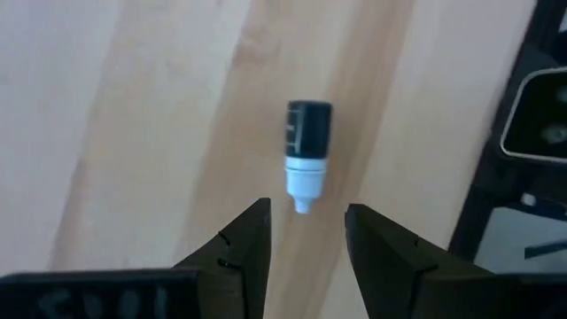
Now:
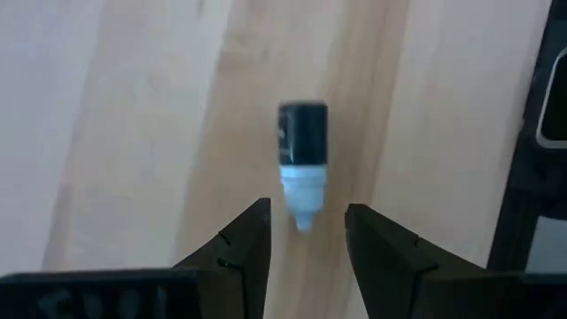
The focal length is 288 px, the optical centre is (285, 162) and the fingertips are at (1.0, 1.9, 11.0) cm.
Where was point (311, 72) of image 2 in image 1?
[319, 71]
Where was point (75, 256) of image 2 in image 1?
[88, 232]
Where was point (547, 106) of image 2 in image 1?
[511, 122]
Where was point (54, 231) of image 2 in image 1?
[68, 208]
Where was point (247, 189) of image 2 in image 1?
[253, 177]
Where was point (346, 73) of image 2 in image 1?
[350, 75]
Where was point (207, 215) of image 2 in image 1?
[215, 199]
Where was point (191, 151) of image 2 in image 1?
[204, 139]
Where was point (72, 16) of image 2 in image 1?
out of view
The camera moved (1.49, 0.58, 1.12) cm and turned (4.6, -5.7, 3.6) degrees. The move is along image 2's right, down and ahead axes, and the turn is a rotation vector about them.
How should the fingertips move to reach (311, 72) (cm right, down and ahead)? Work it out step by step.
Match in image 1: (319, 71)
Lens distortion: small
With the camera's turn undone = (319, 71) rotated by (-4.6, 5.7, -3.6) degrees = (342, 92)
Shift in x = 342 - 311 = 31 px
Pixels from centre = 342 - 285 = 57 px
Depth = (focal length * move right - pixels from centre * move ahead) / shift = (288 * 1.49 - 57 * 1.12) / 31 = (429.12 - 63.84) / 31 = 365.28 / 31 = 11.8 cm
Right of the camera = (x - centre x) * depth / focal length = (311 - 285) * 11.8 / 288 = 1.1 cm
Down from the camera = (y - centre y) * depth / focal length = (72 - 162) * 11.8 / 288 = -3.7 cm
From the fingertips = (right, down, depth) - fingertips = (1.1, -3.7, 11.8) - (1.0, 1.9, 11.0) = (0.1, -5.6, 0.8) cm
Between the fingers? no
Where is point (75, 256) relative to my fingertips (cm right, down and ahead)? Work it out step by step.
Match in image 1: (88, 232)
Lens distortion: small
With the camera's turn undone = (88, 232) rotated by (-4.6, 5.7, -3.6) degrees = (129, 263)
Shift in x = 129 - 75 = 54 px
Pixels from centre = 129 - 285 = -156 px
Depth = (focal length * move right - pixels from centre * move ahead) / shift = (288 * 1.49 - (-156) * 1.12) / 54 = (429.12 - (-174.72)) / 54 = 603.84 / 54 = 11.2 cm
Right of the camera = (x - centre x) * depth / focal length = (75 - 285) * 11.2 / 288 = -8.2 cm
Down from the camera = (y - centre y) * depth / focal length = (256 - 162) * 11.2 / 288 = 3.7 cm
From the fingertips = (right, down, depth) - fingertips = (-8.2, 3.7, 11.2) - (1.0, 1.9, 11.0) = (-9.2, 1.8, 0.2) cm
Between the fingers? no
